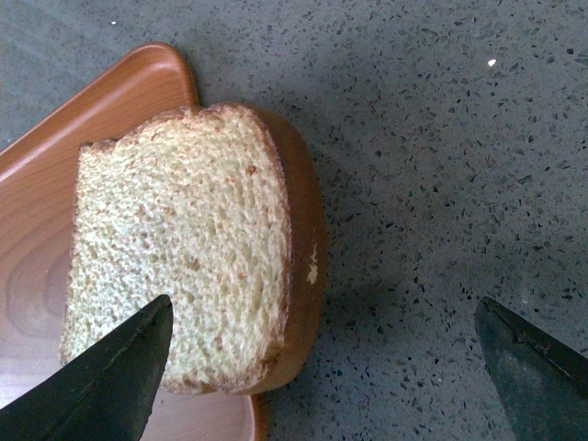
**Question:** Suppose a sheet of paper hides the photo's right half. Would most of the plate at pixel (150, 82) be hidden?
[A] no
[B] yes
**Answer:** A

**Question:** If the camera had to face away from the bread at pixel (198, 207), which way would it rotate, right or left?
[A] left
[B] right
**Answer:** B

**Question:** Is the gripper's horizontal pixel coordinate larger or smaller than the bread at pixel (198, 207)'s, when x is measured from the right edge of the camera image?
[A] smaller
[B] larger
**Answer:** A

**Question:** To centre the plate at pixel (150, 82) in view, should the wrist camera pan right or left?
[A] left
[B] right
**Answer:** A

